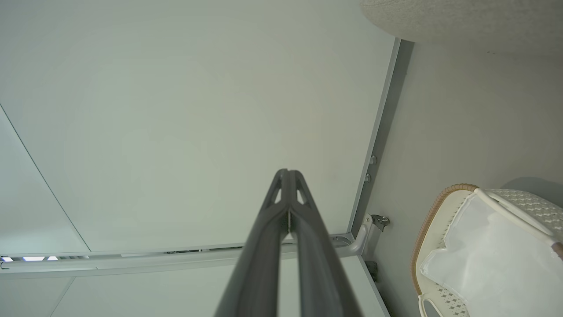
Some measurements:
Q: Measure the spot at pixel (x=298, y=59) to the basket located at (x=429, y=216), straight line.
A: 0.522 meters.
Q: Distance of the spot at pixel (x=403, y=150) from the lens?
A: 0.754 meters.
Q: What's the camera depth reading for the basket located at (x=429, y=216)?
A: 0.432 meters.
